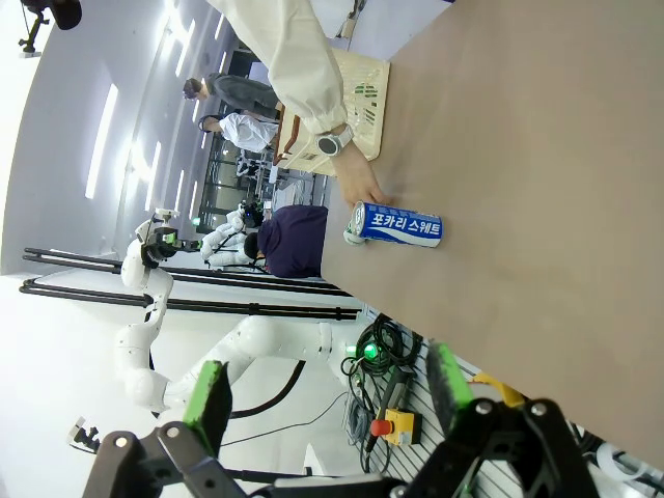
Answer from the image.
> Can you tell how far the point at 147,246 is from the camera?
Around 1.012 m.
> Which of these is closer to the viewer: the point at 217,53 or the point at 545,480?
Going with the point at 545,480.
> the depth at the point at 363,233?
Somewhere near 0.547 m.
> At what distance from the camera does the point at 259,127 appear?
Around 3.096 m.
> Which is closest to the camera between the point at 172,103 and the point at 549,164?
That's the point at 549,164.
